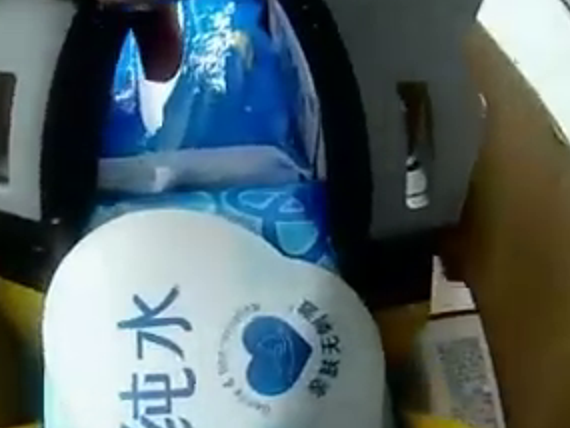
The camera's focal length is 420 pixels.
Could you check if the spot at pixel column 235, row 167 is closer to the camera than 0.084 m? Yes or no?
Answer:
No.
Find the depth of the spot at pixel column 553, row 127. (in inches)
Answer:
Approx. 3.6 in.
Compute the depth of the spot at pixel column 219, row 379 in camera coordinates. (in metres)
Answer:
Approx. 0.079 m.
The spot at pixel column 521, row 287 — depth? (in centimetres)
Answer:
Approx. 10.5 cm.
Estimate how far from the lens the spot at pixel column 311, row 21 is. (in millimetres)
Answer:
Approx. 66 mm.
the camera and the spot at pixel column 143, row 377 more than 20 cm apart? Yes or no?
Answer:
No.
